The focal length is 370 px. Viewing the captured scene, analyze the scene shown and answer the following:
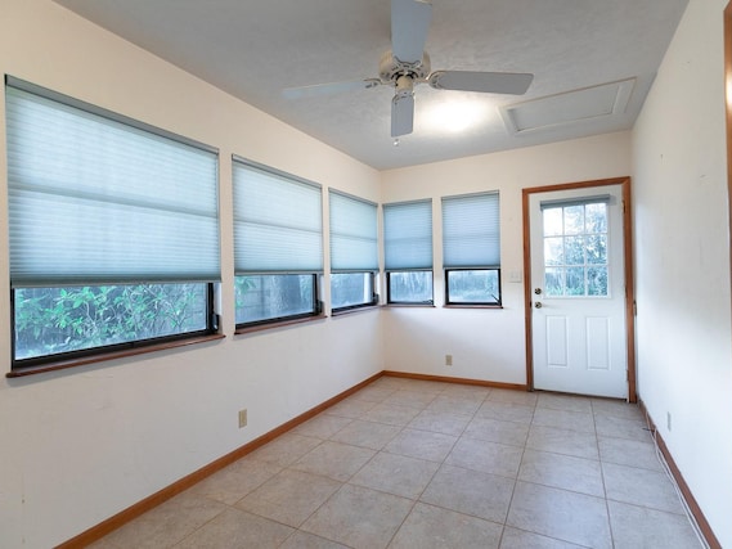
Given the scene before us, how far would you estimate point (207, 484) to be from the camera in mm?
2357

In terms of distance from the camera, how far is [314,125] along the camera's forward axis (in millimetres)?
3217

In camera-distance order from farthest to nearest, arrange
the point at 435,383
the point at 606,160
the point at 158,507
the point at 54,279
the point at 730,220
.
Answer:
the point at 435,383 → the point at 606,160 → the point at 158,507 → the point at 54,279 → the point at 730,220

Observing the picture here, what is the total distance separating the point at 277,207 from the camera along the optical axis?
3.08m

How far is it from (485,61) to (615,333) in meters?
2.82

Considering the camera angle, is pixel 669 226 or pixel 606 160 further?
pixel 606 160

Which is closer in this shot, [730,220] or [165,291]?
[730,220]

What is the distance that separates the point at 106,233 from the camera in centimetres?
194

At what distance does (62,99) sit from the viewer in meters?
1.80

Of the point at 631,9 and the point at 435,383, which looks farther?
the point at 435,383

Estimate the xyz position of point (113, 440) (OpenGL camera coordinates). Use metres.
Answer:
(-1.31, -0.86, -1.95)

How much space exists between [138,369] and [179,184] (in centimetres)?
111

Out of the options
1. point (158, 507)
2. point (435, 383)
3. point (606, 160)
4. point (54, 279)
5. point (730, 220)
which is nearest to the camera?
point (730, 220)

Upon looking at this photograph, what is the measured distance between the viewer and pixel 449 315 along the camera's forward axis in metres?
4.29

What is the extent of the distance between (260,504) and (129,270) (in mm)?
1501

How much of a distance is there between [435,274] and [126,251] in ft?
10.3

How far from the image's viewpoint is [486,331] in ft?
13.5

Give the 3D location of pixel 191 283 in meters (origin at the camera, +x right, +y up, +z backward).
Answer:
(-1.12, -0.06, -2.40)

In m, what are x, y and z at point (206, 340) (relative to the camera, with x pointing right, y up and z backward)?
(-1.03, -0.42, -2.43)

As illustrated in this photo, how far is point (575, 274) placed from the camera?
3.71 metres

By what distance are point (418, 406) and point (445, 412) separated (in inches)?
10.8

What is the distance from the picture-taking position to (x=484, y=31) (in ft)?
6.61

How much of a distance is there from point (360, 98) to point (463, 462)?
2656 millimetres
